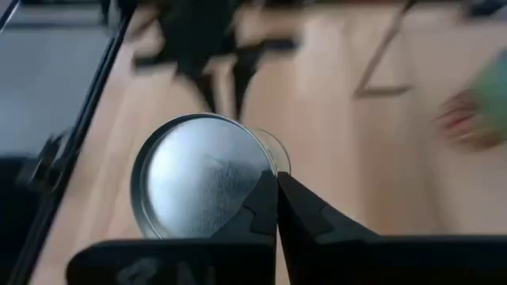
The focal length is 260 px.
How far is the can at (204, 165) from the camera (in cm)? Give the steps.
Physical span ≈ 6.8 cm
Edge pixels: (136, 221), (249, 129)
Apparent span = √((249 − 136)² + (221 − 129)²) = 146 px
Distance = focal length × physical span ÷ apparent span = 260 × 6.8 ÷ 146 = 12.1 cm
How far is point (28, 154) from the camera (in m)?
0.446
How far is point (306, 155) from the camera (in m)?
0.412
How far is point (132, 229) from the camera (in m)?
0.383
